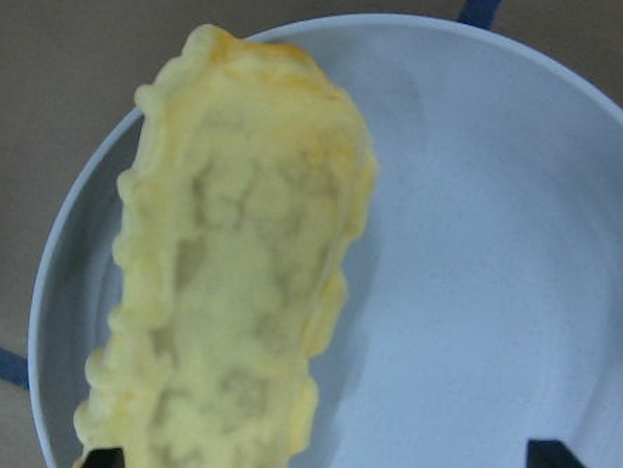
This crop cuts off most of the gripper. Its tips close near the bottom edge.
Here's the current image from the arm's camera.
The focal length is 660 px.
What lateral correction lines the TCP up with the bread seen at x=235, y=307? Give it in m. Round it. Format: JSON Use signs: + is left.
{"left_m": 0.02}
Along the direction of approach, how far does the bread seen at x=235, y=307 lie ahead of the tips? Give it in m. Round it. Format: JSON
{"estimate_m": 0.01}
